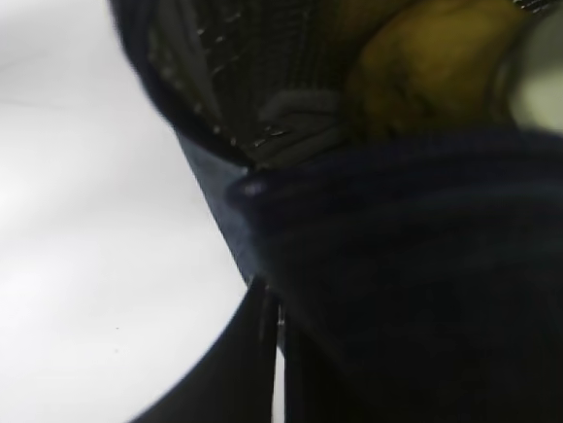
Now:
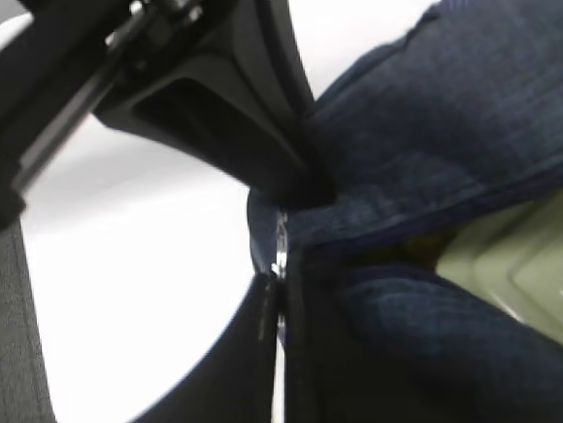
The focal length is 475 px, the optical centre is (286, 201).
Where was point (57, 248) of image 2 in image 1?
out of view
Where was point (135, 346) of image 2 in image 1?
[13, 279]
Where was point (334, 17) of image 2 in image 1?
out of view
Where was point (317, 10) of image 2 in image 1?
out of view
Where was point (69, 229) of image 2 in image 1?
out of view
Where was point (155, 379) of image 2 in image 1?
[41, 324]
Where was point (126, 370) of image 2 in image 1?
out of view
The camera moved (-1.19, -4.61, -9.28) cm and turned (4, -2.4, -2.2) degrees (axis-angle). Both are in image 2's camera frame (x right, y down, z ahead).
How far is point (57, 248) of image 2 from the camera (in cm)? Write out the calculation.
Match in image 1: out of view, so can't triangulate
Estimated depth ~ 32.9 cm
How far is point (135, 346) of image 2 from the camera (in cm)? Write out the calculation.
Match in image 1: (13, 279)
Lens distortion: small
Without the rotation = (13, 279) rotated by (-4, 2.4, 2.2) degrees = (32, 301)
Shift in x = 32 - 135 = -103 px
Pixels from centre = 32 - 286 = -254 px
Depth = (focal length * move right - pixels from centre * move ahead) / shift = (475 * (-1.19) - (-254) * (-9.28)) / (-103) = (-565.25 - 2357.12) / (-103) = -2922.37 / (-103) = 28.4 cm
